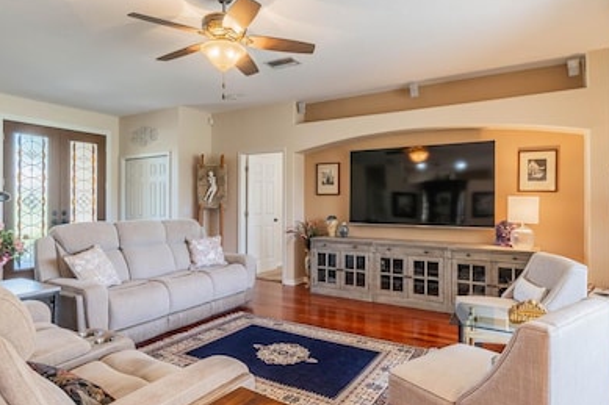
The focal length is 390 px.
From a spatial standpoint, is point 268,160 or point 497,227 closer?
point 497,227

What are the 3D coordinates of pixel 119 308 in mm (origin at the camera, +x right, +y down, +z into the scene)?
(-1482, 851, 3126)

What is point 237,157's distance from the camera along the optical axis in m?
6.12

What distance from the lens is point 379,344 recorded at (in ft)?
11.0

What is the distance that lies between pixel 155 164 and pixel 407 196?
3914 mm

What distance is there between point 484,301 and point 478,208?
5.64 feet

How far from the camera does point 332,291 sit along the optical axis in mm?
5085

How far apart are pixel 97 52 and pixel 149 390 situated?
350 centimetres

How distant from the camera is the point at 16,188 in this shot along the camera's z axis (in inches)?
213

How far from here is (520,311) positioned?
7.85 feet

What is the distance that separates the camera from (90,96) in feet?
17.2

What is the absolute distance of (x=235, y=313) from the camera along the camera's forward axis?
4240 mm

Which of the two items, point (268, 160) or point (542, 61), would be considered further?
point (268, 160)

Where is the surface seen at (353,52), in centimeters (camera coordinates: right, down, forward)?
(45, -143, 372)

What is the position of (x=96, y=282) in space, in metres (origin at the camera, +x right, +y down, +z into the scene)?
(-1.71, 0.66, 3.20)

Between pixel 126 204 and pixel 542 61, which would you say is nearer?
pixel 542 61

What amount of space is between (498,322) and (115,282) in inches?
121

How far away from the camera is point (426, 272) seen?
14.7ft

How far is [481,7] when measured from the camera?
285 cm

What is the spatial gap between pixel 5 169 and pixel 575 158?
696cm

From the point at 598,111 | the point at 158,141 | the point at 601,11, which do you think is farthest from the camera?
the point at 158,141

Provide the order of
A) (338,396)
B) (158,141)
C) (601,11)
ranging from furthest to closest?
(158,141)
(601,11)
(338,396)

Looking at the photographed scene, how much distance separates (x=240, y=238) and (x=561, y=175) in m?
4.31
